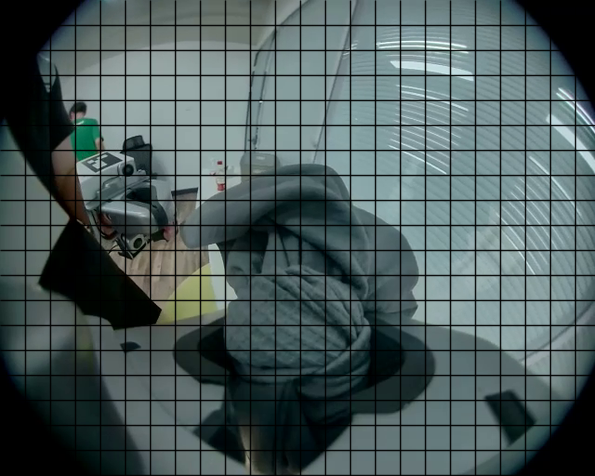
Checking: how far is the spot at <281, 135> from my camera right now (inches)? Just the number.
35.6

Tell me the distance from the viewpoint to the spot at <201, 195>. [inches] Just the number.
31.4

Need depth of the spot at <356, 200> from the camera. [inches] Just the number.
20.7

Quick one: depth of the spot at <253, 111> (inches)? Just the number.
51.8

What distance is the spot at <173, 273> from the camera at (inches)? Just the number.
43.6

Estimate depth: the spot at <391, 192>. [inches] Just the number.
15.5

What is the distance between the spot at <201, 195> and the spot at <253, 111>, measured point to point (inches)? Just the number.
53.7

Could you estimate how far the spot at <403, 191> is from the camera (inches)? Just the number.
14.2

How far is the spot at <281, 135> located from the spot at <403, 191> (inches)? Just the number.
37.0

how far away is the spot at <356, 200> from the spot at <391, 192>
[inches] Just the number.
5.9

